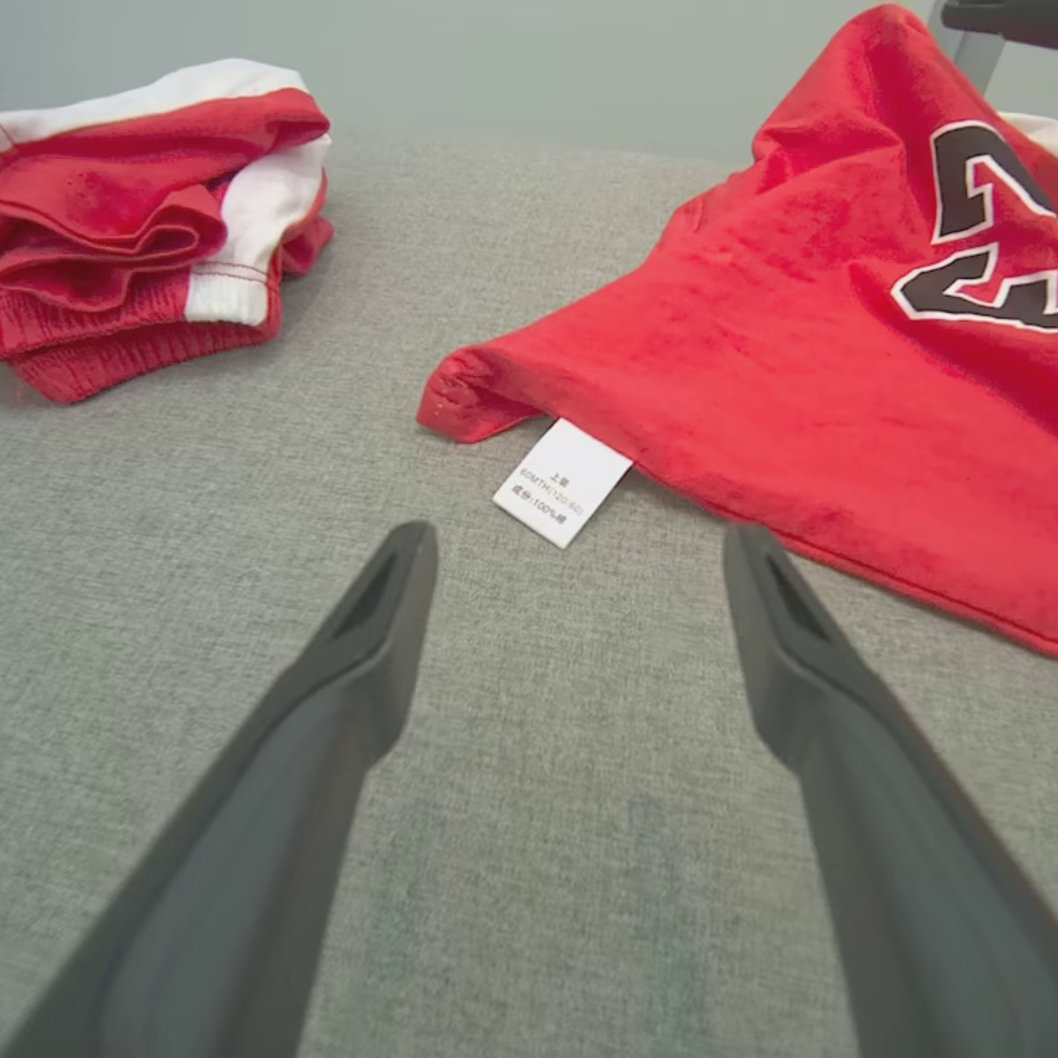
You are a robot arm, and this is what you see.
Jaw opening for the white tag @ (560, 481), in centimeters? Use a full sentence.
Edge to edge, the white tag @ (560, 481) spans 2.6 cm.
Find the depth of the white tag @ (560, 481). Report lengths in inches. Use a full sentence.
Seen from the camera, the white tag @ (560, 481) lies at a depth of 8.0 in.
